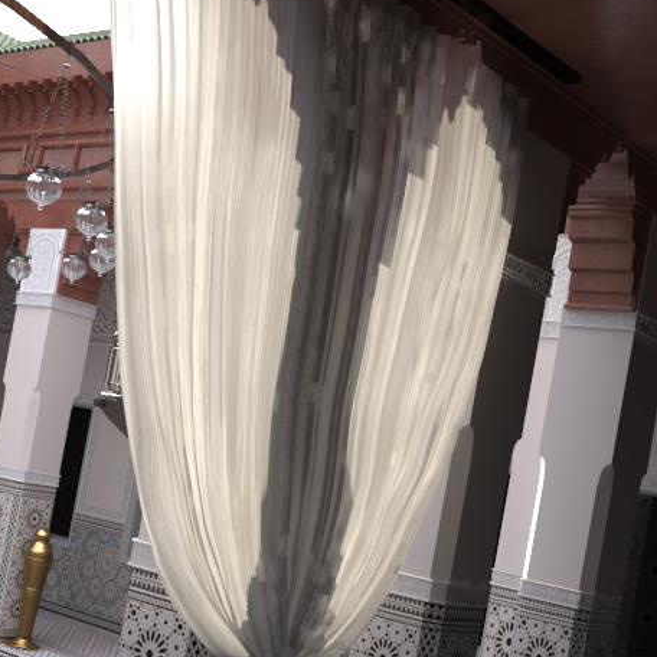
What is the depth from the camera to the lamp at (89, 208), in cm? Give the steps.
Opposite edges: (108, 110), (101, 233)
Physical span parallel to the image plane ≈ 29.5 cm
Span in pixels = √((108 - 101)² + (233 - 110)²) = 123 px
Focal length ≈ 1280 px
Distance from the camera = focal length × physical span / span in pixels = 1280 × 29.5 / 123 = 307.0 cm
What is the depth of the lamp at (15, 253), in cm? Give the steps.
Opposite edges: (27, 198), (24, 279)
Physical span parallel to the image plane ≈ 27.0 cm
Span in pixels = √((27 - 24)² + (279 - 198)²) = 81 px
Distance from the camera = focal length × physical span / span in pixels = 1280 × 27.0 / 81 = 426.7 cm
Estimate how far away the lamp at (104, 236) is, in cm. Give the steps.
Opposite edges: (105, 203), (92, 268)
Physical span parallel to the image plane ≈ 19.1 cm
Span in pixels = √((105 - 92)² + (268 - 203)²) = 66 px
Distance from the camera = focal length × physical span / span in pixels = 1280 × 19.1 / 66 = 370.4 cm
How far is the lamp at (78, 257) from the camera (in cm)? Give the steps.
Opposite edges: (83, 181), (74, 283)
Physical span parallel to the image plane ≈ 32.0 cm
Span in pixels = √((83 - 74)² + (283 - 181)²) = 102 px
Distance from the camera = focal length × physical span / span in pixels = 1280 × 32.0 / 102 = 401.6 cm
